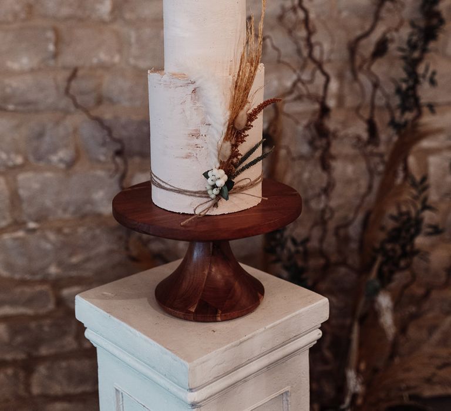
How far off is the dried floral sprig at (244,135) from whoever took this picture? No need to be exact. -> 156 cm from the camera.
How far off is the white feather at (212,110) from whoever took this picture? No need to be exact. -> 153 cm from the camera.
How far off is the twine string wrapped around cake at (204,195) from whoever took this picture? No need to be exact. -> 157 cm from the camera.
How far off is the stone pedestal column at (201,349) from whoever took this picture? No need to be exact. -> 156 cm from the camera.
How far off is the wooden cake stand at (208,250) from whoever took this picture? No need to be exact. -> 166 cm from the camera.
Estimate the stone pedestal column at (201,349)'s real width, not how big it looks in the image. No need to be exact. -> 26 cm, roughly.
